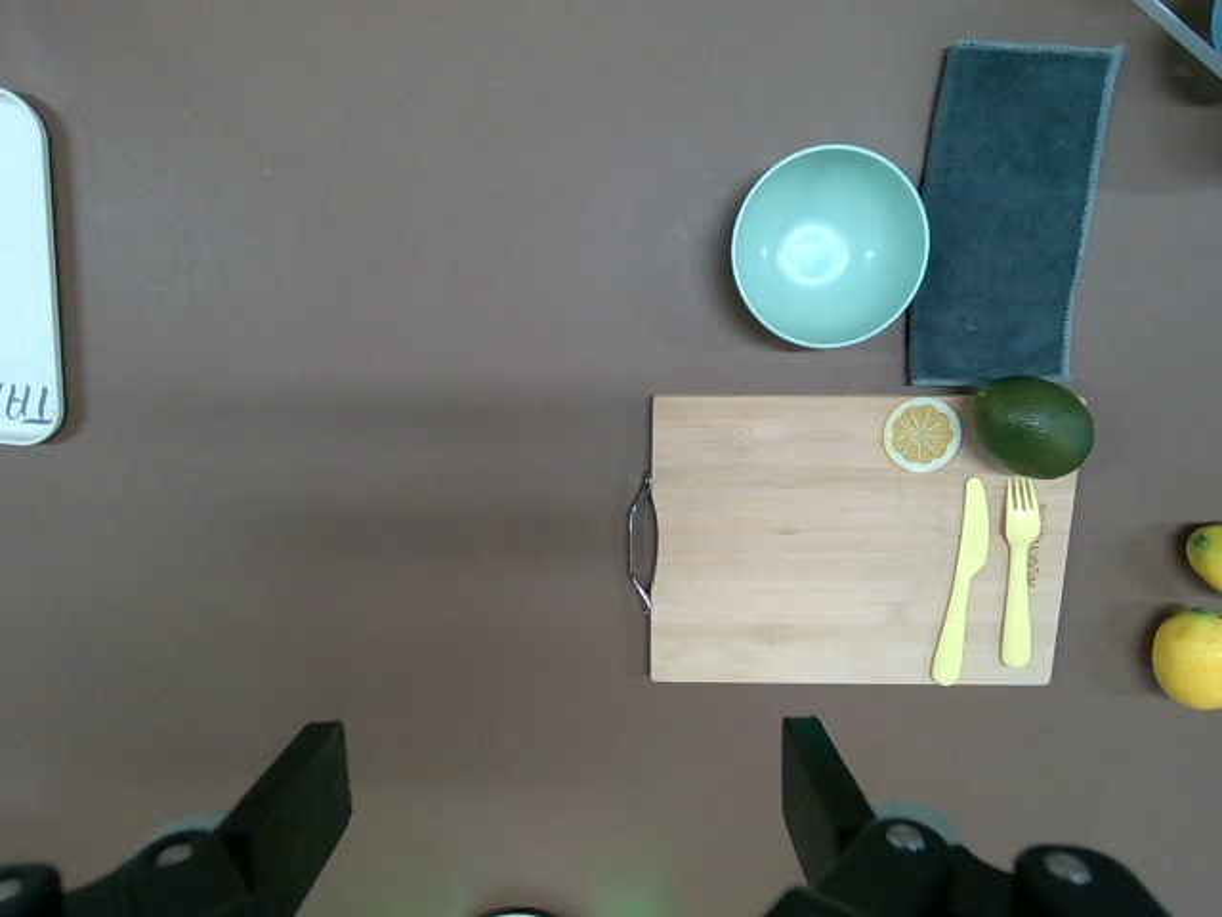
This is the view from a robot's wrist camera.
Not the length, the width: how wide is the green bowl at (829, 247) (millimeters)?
Maybe 133 millimeters.
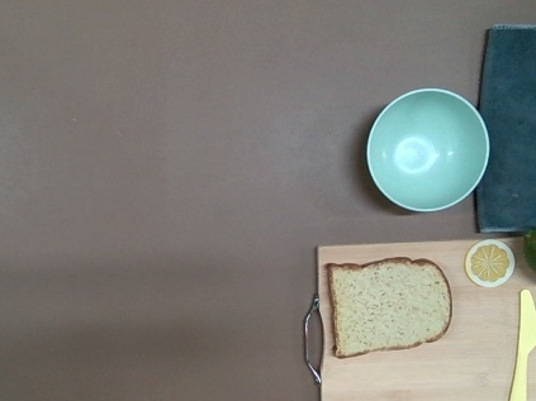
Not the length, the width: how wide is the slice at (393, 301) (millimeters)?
Maybe 145 millimeters.
